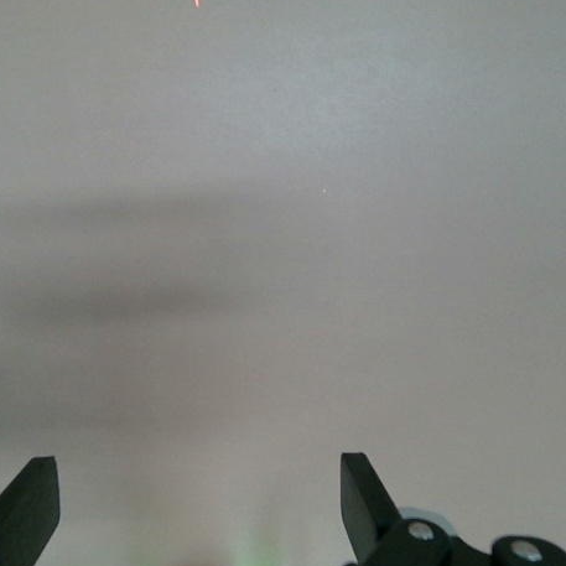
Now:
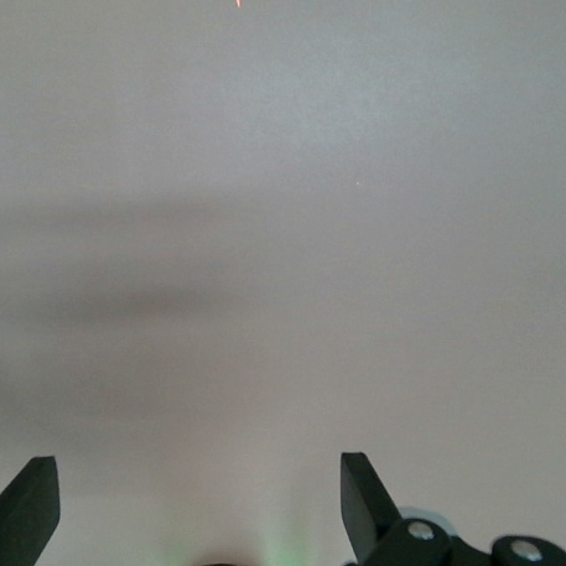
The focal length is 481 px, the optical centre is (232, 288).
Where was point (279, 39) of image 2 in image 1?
[240, 40]
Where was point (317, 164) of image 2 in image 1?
[282, 170]
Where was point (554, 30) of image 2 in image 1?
[526, 32]
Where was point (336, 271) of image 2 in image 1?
[303, 282]
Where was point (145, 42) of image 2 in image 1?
[100, 43]
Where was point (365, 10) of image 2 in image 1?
[330, 10]
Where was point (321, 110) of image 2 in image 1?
[285, 115]
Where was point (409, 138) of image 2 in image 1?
[377, 143]
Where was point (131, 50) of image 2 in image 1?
[86, 51]
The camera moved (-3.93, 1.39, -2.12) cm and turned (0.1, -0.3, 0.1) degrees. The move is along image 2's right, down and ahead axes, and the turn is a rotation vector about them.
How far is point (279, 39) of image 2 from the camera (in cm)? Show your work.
Match in image 1: (240, 40)
Lens distortion: small
Corrected for the turn = (240, 40) rotated by (-0.1, 0.3, -0.1) degrees = (242, 41)
Disparity in x = 242 − 279 = -37 px
Pixels from centre = 242 − 232 = 10 px
Depth = (focal length × move right − pixels from centre × move ahead) / disparity = (481 × (-3.93) − 10 × (-2.12)) / (-37) = (-1890.33 − (-21.2)) / (-37) = -1869.13 / (-37) = 50.5 cm
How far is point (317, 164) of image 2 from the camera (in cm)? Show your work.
Match in image 1: (282, 170)
Lens distortion: small
Corrected for the turn = (282, 170) rotated by (-0.1, 0.3, -0.1) degrees = (284, 171)
Disparity in x = 284 − 317 = -33 px
Pixels from centre = 284 − 232 = 52 px
Depth = (focal length × move right − pixels from centre × move ahead) / disparity = (481 × (-3.93) − 52 × (-2.12)) / (-33) = (-1890.33 − (-110.24)) / (-33) = -1780.09 / (-33) = 53.9 cm
